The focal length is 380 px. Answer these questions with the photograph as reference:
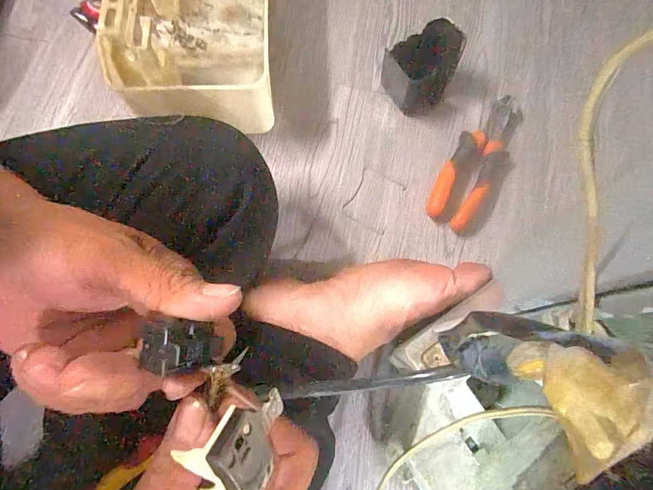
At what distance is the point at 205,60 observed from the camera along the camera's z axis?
0.401 metres

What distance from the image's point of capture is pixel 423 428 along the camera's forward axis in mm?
284

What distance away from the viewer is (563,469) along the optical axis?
28.2 centimetres

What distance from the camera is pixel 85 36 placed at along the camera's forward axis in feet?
1.628

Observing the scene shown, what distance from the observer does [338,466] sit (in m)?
0.350

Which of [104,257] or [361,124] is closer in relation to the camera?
[104,257]

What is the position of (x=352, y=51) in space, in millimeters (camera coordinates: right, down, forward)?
(35, -257, 506)

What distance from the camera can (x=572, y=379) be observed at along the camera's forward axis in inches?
4.41

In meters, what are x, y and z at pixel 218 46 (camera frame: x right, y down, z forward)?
(-0.112, -0.206, 0.396)

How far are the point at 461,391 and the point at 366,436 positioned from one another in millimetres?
121

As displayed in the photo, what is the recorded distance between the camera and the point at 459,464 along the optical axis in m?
0.278

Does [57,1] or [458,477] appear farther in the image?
[57,1]

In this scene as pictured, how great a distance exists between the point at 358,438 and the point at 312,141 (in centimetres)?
32.7

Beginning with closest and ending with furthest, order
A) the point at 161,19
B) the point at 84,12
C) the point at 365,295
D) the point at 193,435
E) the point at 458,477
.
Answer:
the point at 193,435 < the point at 458,477 < the point at 365,295 < the point at 161,19 < the point at 84,12

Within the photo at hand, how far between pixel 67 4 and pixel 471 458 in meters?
0.691

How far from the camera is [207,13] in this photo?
0.410 meters

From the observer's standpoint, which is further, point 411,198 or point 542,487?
point 411,198

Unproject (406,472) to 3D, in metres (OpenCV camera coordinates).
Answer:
(0.067, 0.190, 0.319)

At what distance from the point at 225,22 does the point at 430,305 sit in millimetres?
362

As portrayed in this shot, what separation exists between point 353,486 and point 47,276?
0.316 m

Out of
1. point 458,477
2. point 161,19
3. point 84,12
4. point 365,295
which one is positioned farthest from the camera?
point 84,12

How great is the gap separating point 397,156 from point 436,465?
0.316 m

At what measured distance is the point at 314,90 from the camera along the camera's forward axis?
19.09 inches
